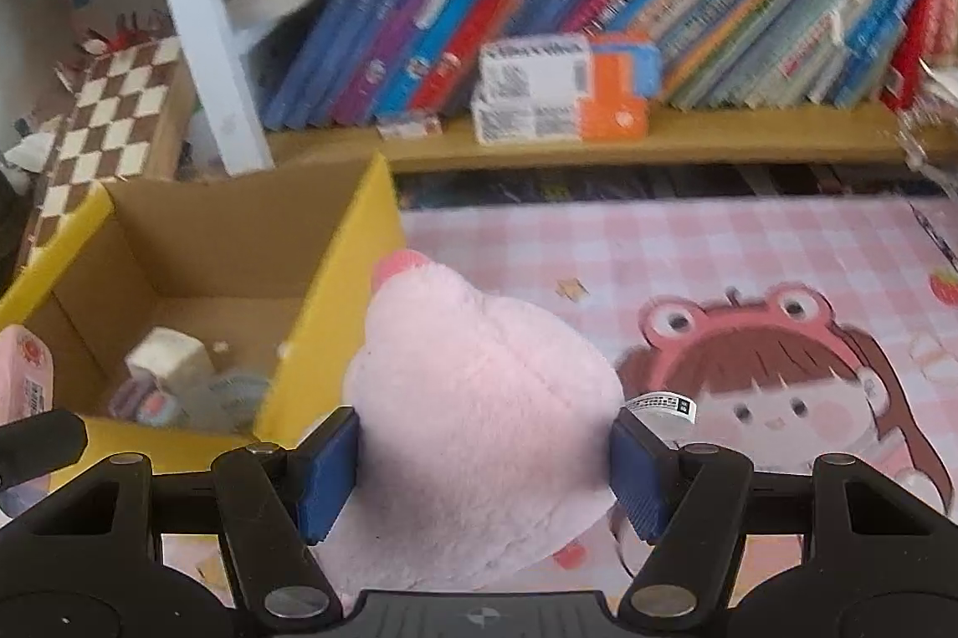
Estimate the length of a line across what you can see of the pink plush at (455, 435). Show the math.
True span ~ 5.0 cm
Endpoints: (361, 420), (605, 461)
Span in pixels = sqrt((605 - 361)**2 + (461 - 420)**2) = 247 px
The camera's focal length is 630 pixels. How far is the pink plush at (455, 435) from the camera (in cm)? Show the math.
Depth = focal length * true span / span in pixels = 630 * 5.0 / 247 = 12.8 cm
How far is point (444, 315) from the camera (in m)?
0.128
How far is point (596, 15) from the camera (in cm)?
50.0
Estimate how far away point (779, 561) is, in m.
0.265
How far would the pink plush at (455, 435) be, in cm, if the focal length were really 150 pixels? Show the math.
Depth = focal length * true span / span in pixels = 150 * 5.0 / 247 = 3.0 cm
